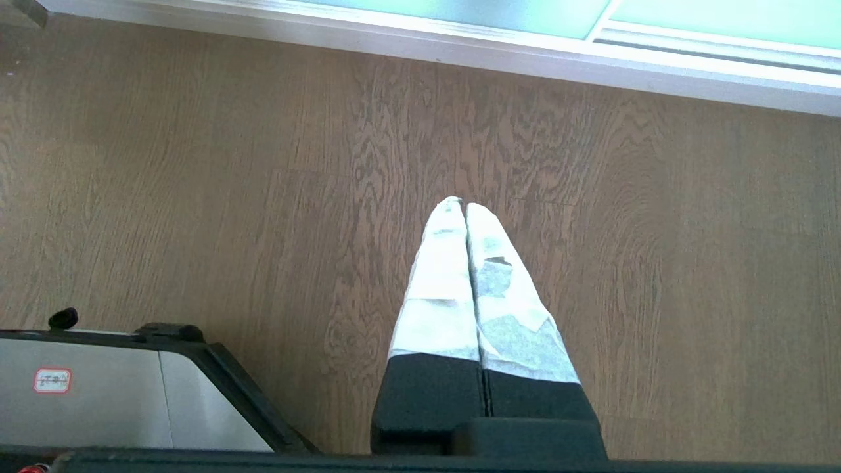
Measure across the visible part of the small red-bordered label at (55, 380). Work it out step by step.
Actual span ≈ 3.3 cm
Edge pixels: (34, 379), (71, 381)
Apparent span = √((71 - 34)² + (381 - 379)²) = 37 px
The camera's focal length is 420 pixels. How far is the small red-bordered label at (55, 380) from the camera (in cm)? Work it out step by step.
Depth = focal length × actual span / apparent span = 420 × 3.3 / 37 = 37.5 cm
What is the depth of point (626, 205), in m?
0.714
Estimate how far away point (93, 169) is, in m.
0.680
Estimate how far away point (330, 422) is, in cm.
64.0
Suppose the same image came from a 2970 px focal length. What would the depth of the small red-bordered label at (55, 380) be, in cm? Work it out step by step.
Depth = focal length × actual span / apparent span = 2970 × 3.3 / 37 = 264.9 cm
